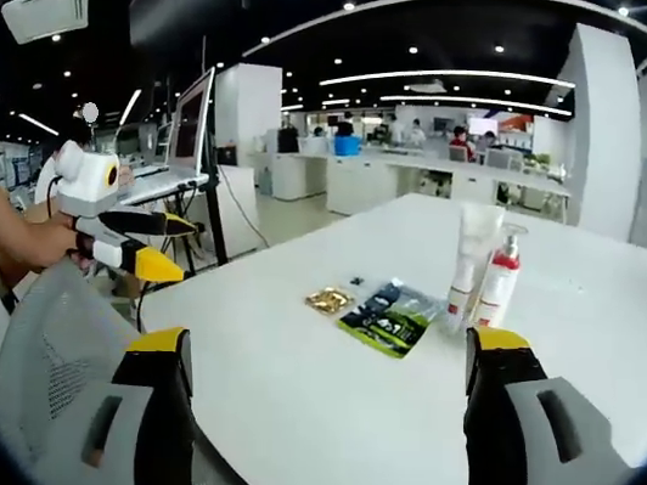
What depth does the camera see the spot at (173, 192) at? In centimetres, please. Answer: 44.9 centimetres
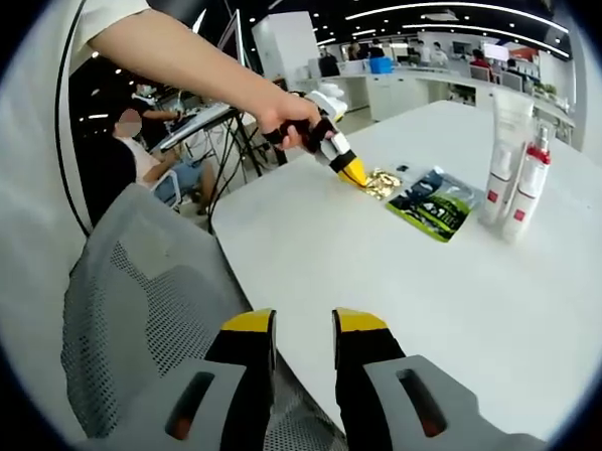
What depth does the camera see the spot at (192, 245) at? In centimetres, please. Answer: 28.8 centimetres
